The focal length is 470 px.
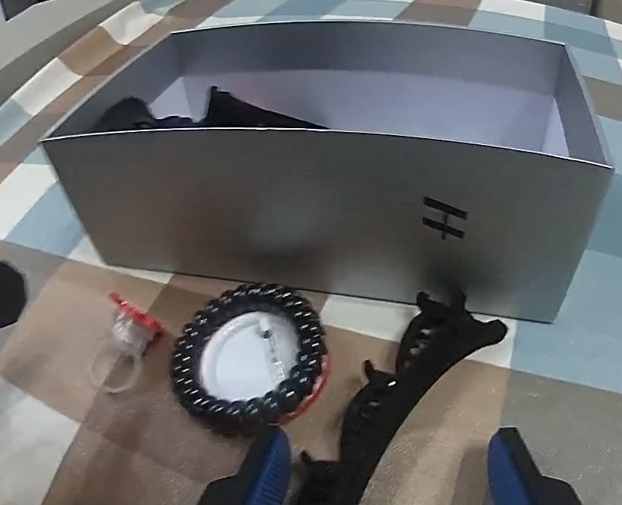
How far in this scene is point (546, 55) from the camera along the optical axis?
6.17 inches

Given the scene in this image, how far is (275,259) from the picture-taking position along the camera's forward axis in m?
0.16

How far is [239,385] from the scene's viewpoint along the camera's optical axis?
0.14 meters

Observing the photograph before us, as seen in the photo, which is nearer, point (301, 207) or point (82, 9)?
point (301, 207)

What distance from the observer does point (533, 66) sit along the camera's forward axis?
16.2cm

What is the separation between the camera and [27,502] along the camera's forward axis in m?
0.12

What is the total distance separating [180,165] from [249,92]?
9.7cm

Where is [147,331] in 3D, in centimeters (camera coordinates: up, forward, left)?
(-2.5, 15.4, 5.7)

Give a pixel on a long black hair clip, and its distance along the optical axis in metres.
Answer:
[378, 420], 0.118 metres

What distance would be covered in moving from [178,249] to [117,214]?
0.090ft

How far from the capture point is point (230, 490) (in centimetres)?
8.5

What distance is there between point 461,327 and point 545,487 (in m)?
0.07

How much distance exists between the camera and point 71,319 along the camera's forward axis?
173mm

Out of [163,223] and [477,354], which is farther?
[163,223]

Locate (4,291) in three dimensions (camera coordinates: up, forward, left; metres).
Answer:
(-0.008, 0.117, 0.091)

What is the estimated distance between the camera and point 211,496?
8.3 cm

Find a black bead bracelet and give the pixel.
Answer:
(249, 359)

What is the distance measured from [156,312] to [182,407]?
4.3 cm

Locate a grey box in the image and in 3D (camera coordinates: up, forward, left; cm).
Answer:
(302, 203), at (1.4, 13.5, 0.3)

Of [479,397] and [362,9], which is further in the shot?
[362,9]
